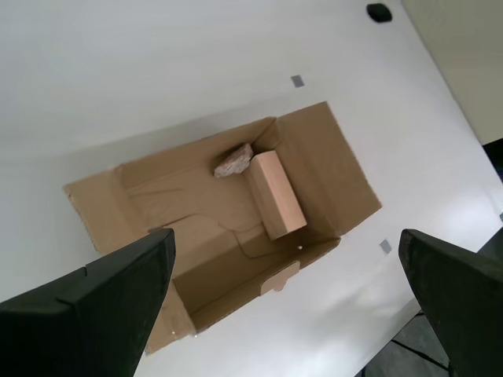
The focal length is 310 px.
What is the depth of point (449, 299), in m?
0.081
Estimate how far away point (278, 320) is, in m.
0.475
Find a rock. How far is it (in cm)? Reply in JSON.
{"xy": [236, 162], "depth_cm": 46.6}
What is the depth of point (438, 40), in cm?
82.8
